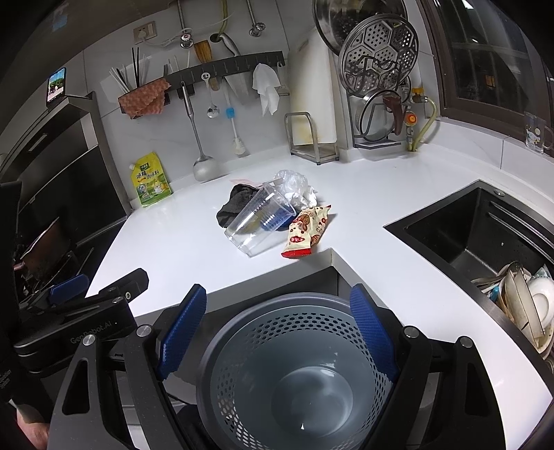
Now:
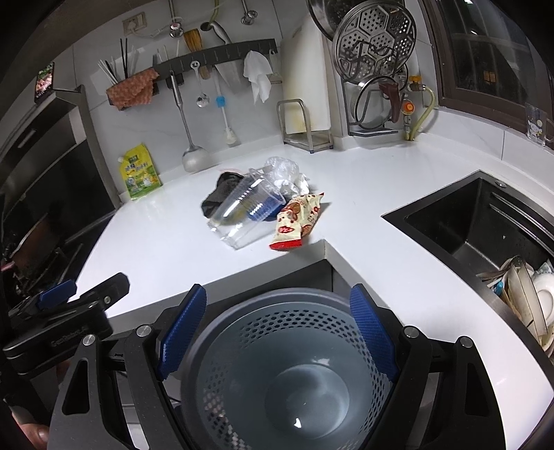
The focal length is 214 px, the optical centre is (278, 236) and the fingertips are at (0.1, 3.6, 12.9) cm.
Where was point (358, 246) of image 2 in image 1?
[361, 255]
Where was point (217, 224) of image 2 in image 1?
[233, 233]
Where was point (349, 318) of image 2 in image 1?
[352, 319]
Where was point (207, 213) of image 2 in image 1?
[222, 222]
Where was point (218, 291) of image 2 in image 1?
[233, 295]
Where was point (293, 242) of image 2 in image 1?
[303, 251]
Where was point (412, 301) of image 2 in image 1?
[412, 306]
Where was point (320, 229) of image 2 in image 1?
[327, 239]
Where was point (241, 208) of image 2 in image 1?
[255, 219]
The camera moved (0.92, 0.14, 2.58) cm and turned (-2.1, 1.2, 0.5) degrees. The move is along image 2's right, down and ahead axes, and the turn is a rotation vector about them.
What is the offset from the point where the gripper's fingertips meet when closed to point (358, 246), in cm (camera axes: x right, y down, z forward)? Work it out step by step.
Match in image 1: (361, 255)
Lens distortion: small
Without the rotation = (361, 255) rotated by (2.1, -1.2, -0.5) degrees = (356, 246)
Disparity in x = 356 - 358 = -2 px, too small to triangulate
Depth by eye ~ 24.8 cm
Right of the camera ~ 9.7 cm
Down from the camera ~ 1.3 cm
From the fingertips = (right, down, depth) - fingertips = (9.7, 1.3, 24.8) - (0.1, 3.6, 12.9) = (9.6, -2.3, 11.9) cm
Between the fingers? no
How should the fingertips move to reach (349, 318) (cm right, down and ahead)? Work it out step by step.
Match in image 1: (352, 319)
Lens distortion: too large to triangulate
Depth by eye ~ 26.0 cm
Right of the camera ~ 9.5 cm
Down from the camera ~ 11.0 cm
From the fingertips = (right, down, depth) - fingertips = (9.5, 11.0, 26.0) - (0.1, 3.6, 12.9) = (9.4, 7.4, 13.1) cm
Between the fingers? no
